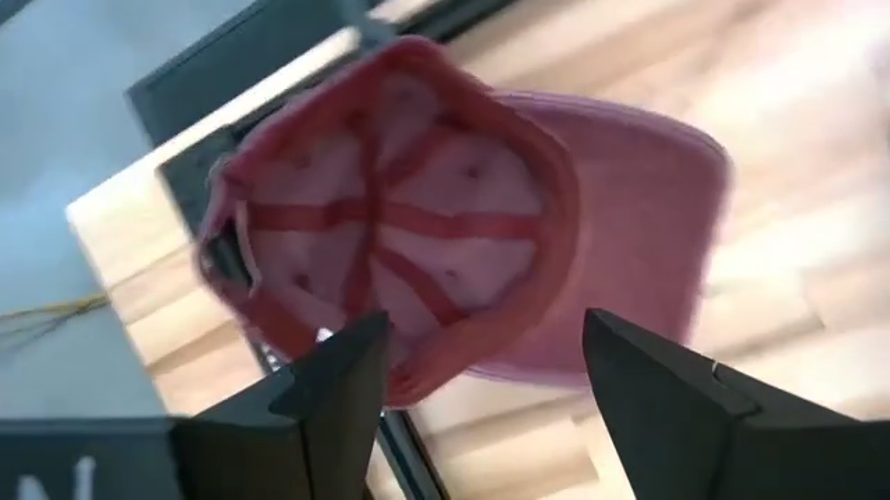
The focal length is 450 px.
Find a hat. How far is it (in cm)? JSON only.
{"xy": [440, 200], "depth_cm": 28.6}
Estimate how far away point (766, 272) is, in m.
0.265
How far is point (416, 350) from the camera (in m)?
0.273
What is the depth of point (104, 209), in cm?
35.5
